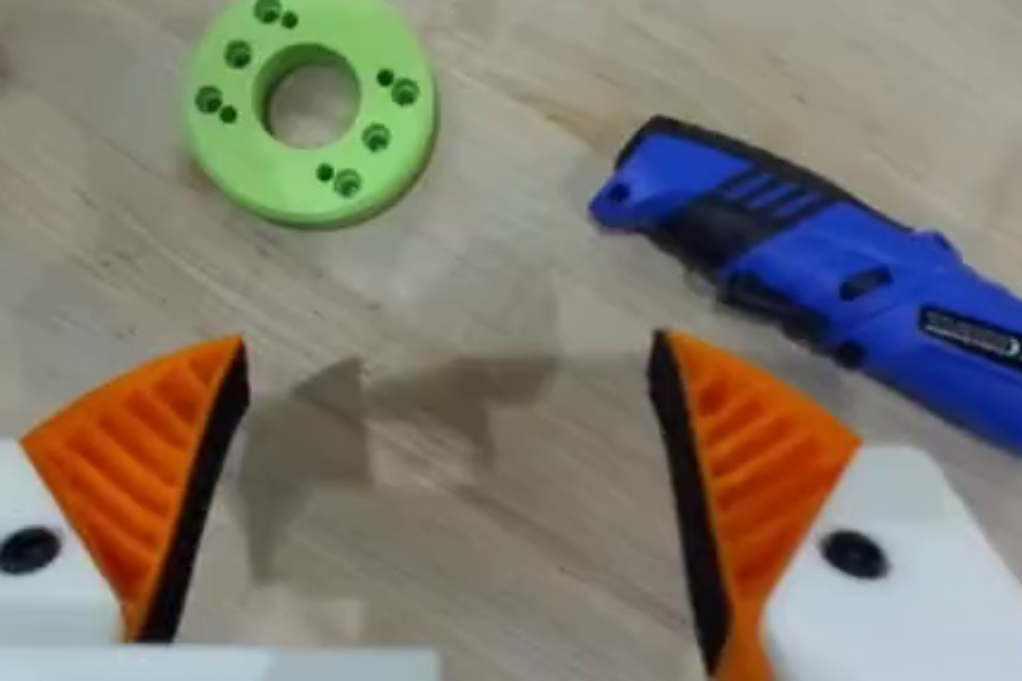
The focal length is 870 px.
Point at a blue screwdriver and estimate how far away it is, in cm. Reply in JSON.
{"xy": [888, 293], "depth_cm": 25.8}
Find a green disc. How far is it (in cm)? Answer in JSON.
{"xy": [311, 98], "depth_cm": 32.2}
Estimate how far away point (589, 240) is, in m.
0.320
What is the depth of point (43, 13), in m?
0.327
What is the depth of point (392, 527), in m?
0.313
